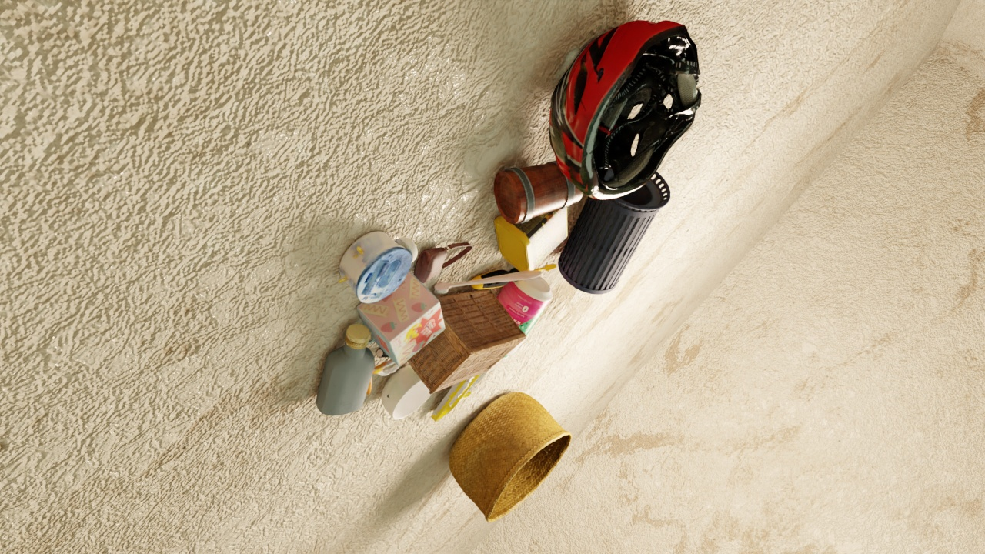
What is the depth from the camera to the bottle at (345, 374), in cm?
104.6
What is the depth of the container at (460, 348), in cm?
117.8
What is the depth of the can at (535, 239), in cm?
116.8
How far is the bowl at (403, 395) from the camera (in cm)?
125.3
